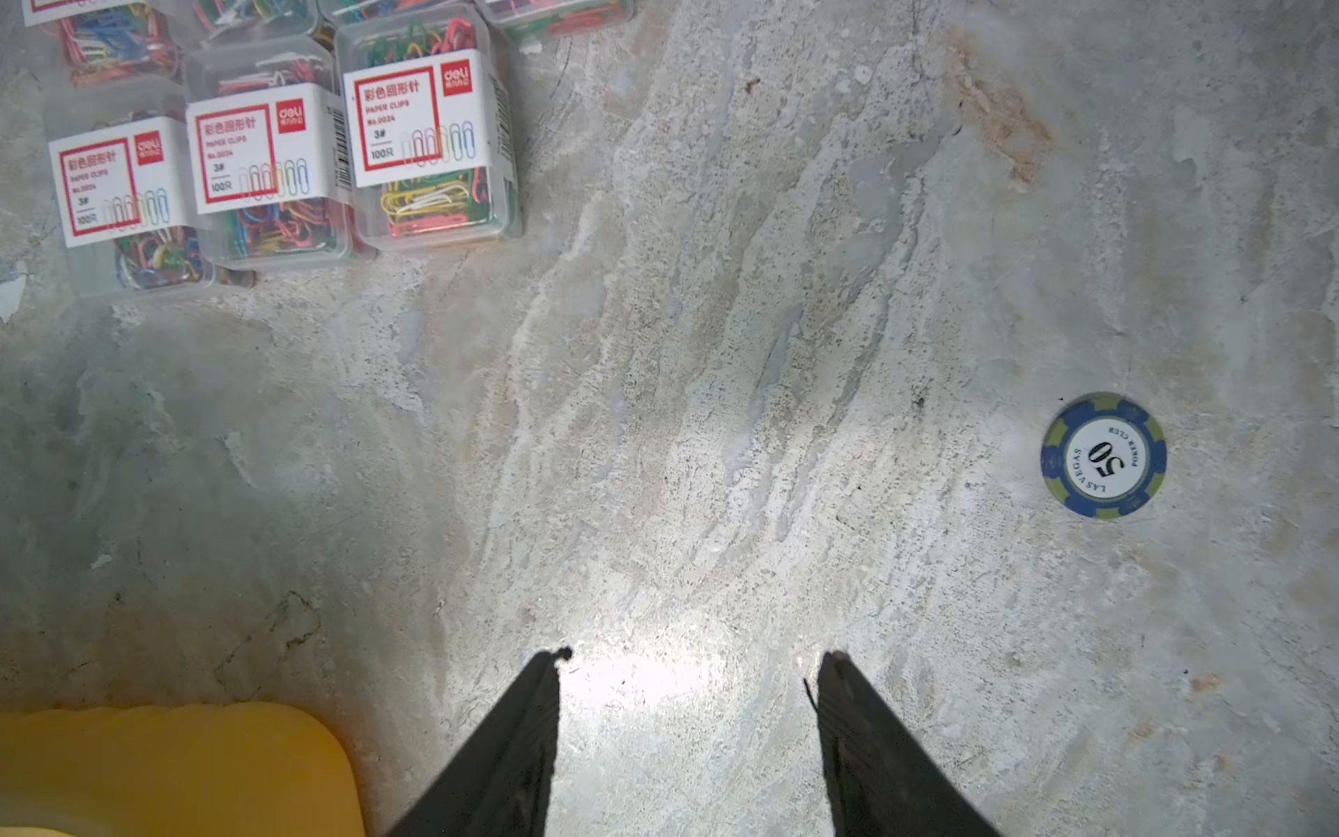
the blue poker chip_width = 1.6 inches
